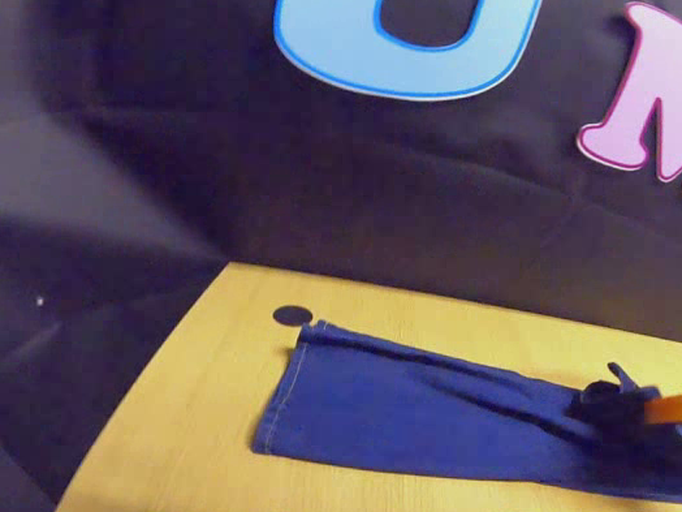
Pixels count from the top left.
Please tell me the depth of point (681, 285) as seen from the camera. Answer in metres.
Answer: Approximately 0.562 m
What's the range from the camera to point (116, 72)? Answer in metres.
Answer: Approximately 0.426 m
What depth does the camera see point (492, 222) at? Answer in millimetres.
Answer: Approximately 543 mm
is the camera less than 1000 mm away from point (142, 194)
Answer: Yes
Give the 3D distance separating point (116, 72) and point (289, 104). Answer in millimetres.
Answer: Approximately 238 mm
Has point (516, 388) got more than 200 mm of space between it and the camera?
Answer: Yes
